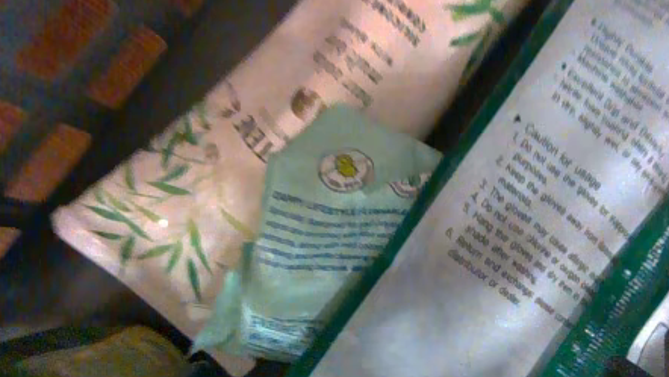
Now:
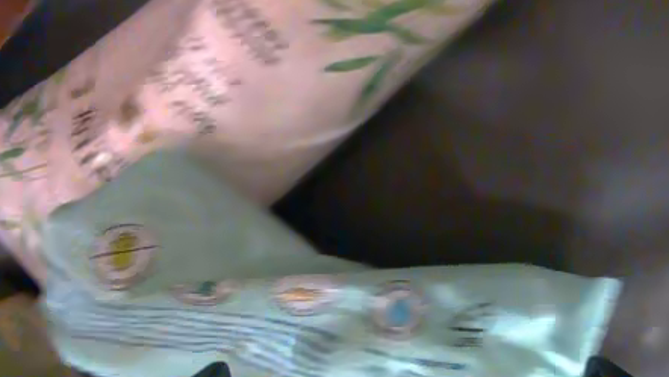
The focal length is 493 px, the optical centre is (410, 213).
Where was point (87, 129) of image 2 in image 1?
[256, 130]
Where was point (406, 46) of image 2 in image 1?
[494, 25]
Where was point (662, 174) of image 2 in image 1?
hidden
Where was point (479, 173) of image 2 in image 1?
hidden
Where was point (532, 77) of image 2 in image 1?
hidden
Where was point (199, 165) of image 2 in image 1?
[371, 129]
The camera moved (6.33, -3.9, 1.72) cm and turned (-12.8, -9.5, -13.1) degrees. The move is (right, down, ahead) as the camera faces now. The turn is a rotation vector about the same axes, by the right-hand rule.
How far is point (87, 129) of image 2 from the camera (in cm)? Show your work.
Match in image 1: (256, 130)
Lens distortion: small
Corrected for the turn = (256, 130) rotated by (12.8, 9.5, 13.1) degrees = (370, -9)
Parallax in x = 370 − 87 = 283 px
Pixels from centre = 370 − 410 = -40 px
Depth = (focal length × move right − pixels from centre × move ahead) ÷ parallax = (493 × 6.33 − (-40) × 1.72) ÷ 283 = (3120.69 − (-68.8)) ÷ 283 = 3189.49 ÷ 283 = 11.3 cm
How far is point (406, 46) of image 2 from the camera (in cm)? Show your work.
Match in image 1: (494, 25)
Lens distortion: small
Corrected for the turn = (494, 25) rotated by (12.8, 9.5, 13.1) degrees = (660, -90)
Parallax in x = 660 − 406 = 254 px
Pixels from centre = 660 − 410 = 250 px
Depth = (focal length × move right − pixels from centre × move ahead) ÷ parallax = (493 × 6.33 − 250 × 1.72) ÷ 254 = (3120.69 − 430) ÷ 254 = 2690.69 ÷ 254 = 10.6 cm
